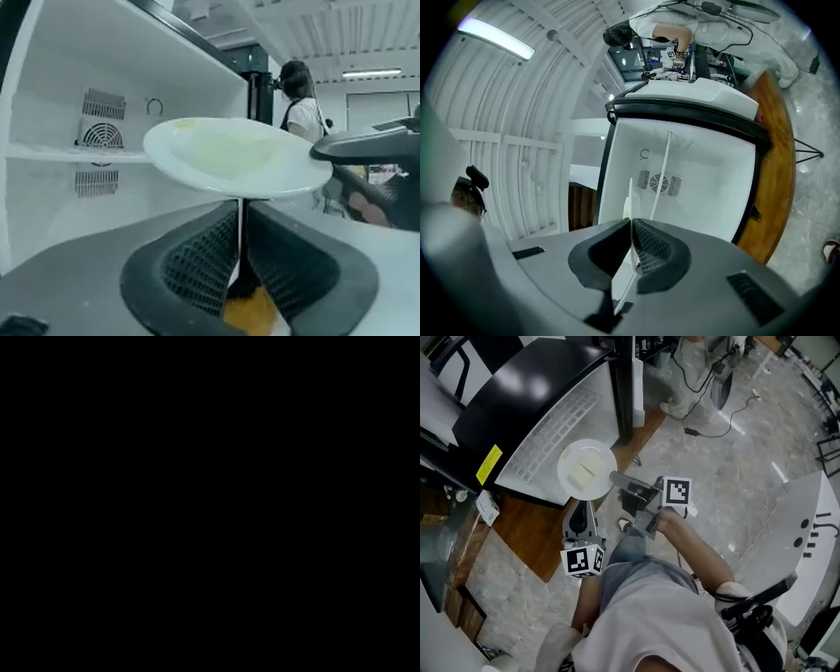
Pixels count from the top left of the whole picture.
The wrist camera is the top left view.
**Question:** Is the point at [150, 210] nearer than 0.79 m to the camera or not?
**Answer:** yes

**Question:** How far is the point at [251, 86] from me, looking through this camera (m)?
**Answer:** around 0.472 m

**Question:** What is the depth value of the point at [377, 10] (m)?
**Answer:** around 2.010 m

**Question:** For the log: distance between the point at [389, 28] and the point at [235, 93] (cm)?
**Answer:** around 453.5 cm

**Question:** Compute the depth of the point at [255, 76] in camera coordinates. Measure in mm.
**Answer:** around 461 mm

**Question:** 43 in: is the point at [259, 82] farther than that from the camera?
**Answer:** no

